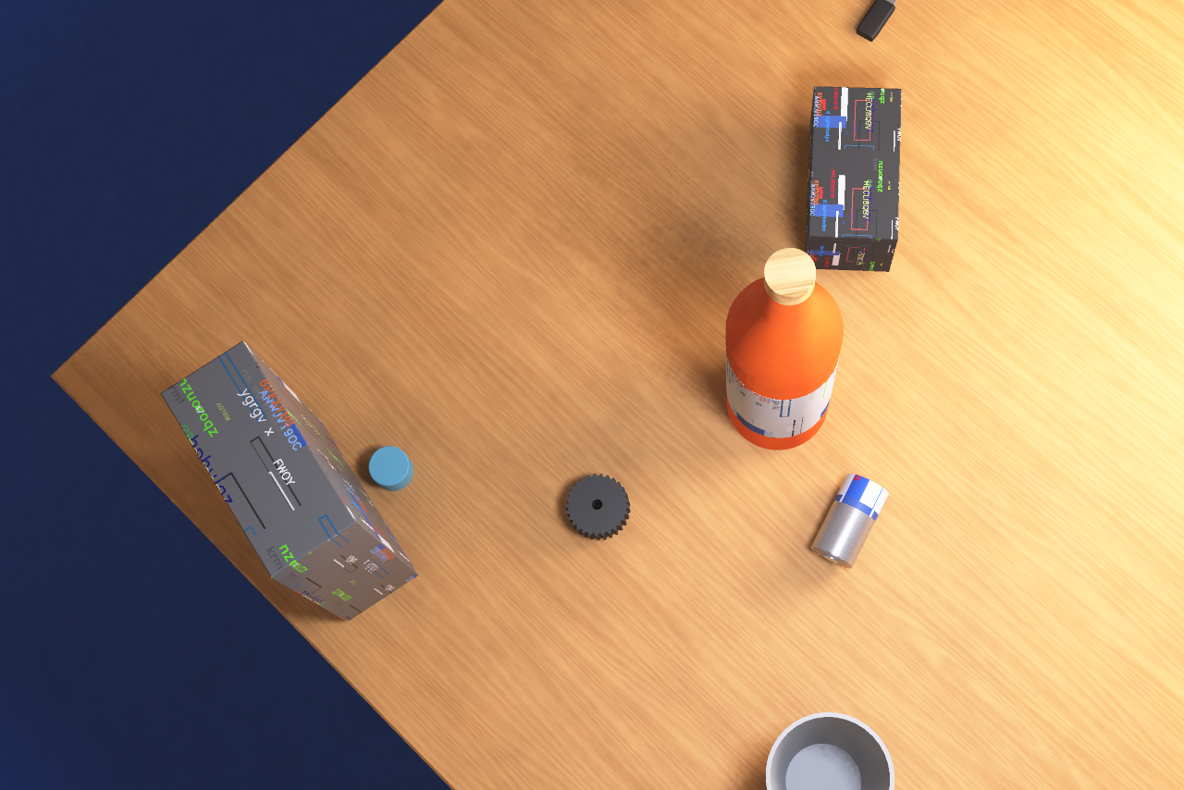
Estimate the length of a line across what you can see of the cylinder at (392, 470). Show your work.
Actual size ≈ 3.4 cm
Endpoints: (374, 452), (406, 484)
Size in pixels = √((406 - 374)² + (484 - 452)²) = 45 px
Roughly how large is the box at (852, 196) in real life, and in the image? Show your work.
Actual size ≈ 13.4 cm
Endpoints: (850, 269), (857, 88)
Size in pixels = √((857 - 850)² + (269 - 88)²) = 181 px
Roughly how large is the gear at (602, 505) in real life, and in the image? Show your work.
Actual size ≈ 4.7 cm
Endpoints: (566, 511), (629, 502)
Size in pixels = √((629 - 566)² + (511 - 502)²) = 64 px
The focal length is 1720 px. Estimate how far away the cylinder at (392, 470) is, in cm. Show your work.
Depth = focal length × actual size / size in pixels = 1720 × 3.4 / 45 = 130.0 cm
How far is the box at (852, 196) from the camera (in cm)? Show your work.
Depth = focal length × actual size / size in pixels = 1720 × 13.4 / 181 = 127.3 cm
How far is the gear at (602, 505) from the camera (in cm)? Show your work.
Depth = focal length × actual size / size in pixels = 1720 × 4.7 / 64 = 126.3 cm
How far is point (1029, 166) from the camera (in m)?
1.325
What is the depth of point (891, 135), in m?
1.261
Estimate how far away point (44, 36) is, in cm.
229.1
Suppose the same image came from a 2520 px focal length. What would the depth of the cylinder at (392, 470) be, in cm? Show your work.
Depth = focal length × actual size / size in pixels = 2520 × 3.4 / 45 = 190.4 cm
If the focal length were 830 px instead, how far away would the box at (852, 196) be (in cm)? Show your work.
Depth = focal length × actual size / size in pixels = 830 × 13.4 / 181 = 61.4 cm
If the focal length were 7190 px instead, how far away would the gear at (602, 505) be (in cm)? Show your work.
Depth = focal length × actual size / size in pixels = 7190 × 4.7 / 64 = 528.0 cm
